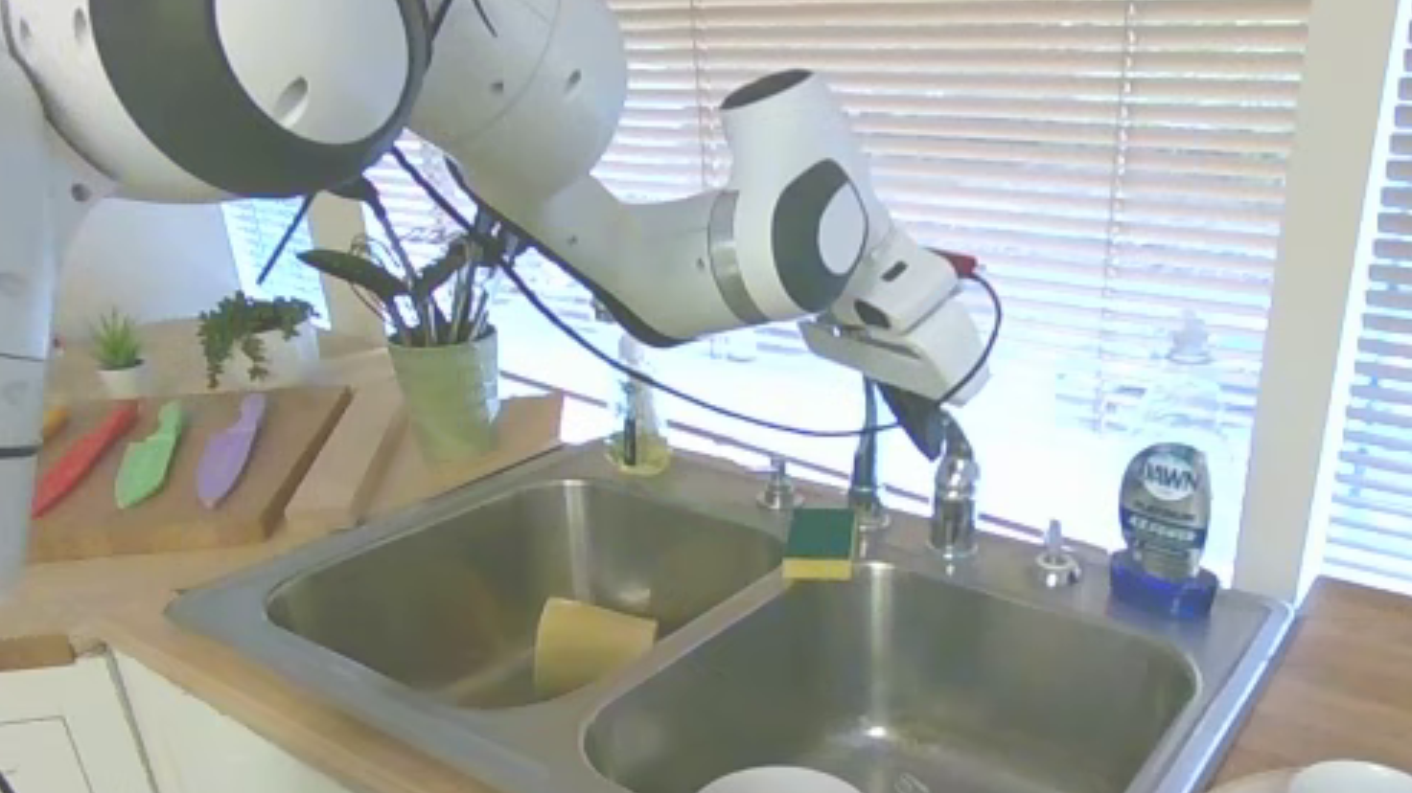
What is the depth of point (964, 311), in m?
0.813
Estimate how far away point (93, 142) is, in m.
0.388
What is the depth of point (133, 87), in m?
0.354
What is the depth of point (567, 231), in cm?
68.5
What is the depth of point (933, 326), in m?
0.806
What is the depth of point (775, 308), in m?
0.733
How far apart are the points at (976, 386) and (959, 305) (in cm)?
6.1
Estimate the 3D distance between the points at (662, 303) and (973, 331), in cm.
22.5
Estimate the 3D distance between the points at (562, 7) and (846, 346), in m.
0.442
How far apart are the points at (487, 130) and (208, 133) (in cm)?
18.2
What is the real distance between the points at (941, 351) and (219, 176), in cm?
51.8
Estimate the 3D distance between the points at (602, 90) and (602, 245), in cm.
18.2
